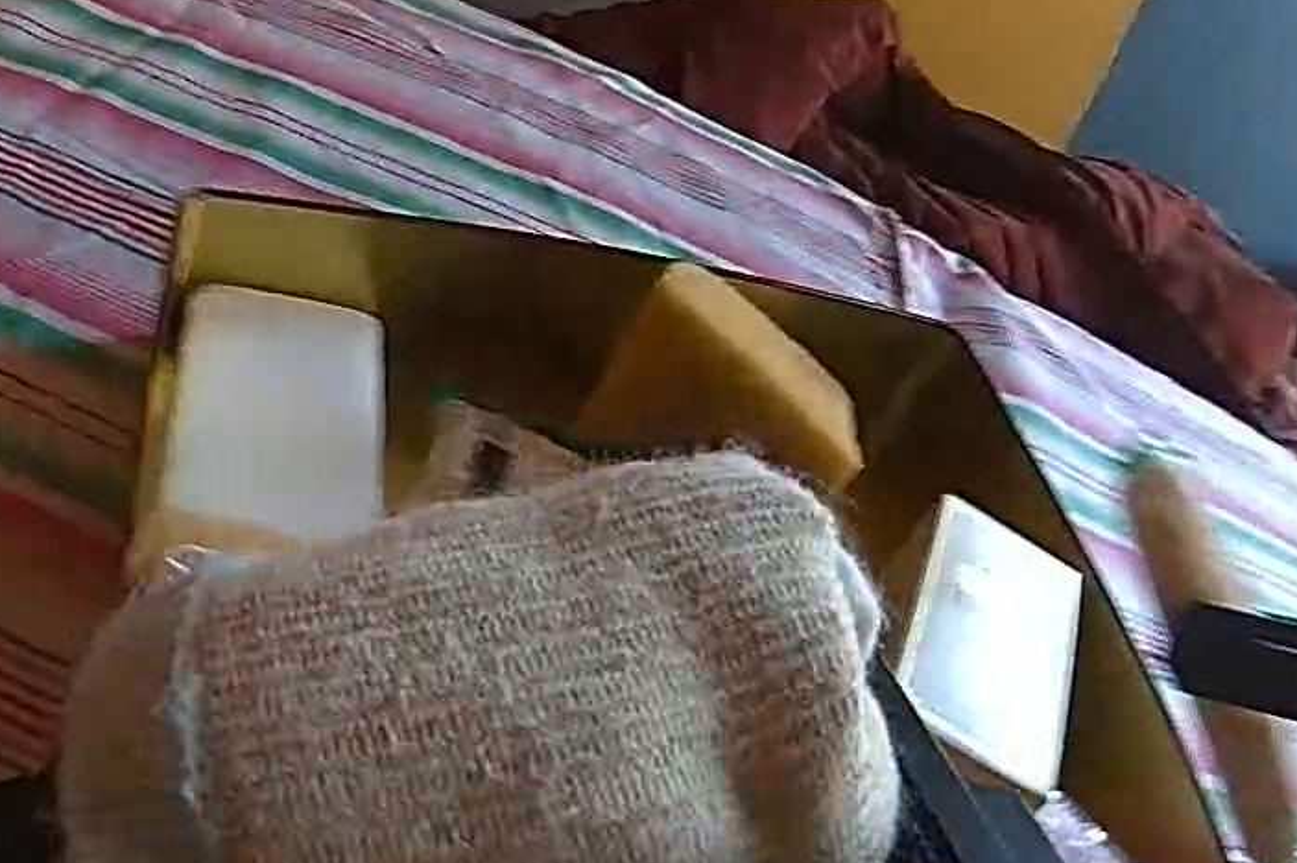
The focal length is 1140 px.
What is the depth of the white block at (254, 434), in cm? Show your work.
True span ≈ 6.1 cm
Opposite edges: (159, 434), (384, 434)
Span in the image = 384 − 159 = 225 px
Depth = focal length × true span ÷ span in the image = 1140 × 6.1 ÷ 225 = 30.9 cm
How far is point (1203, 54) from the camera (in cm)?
92.9
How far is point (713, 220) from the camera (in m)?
0.492
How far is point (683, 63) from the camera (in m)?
0.648
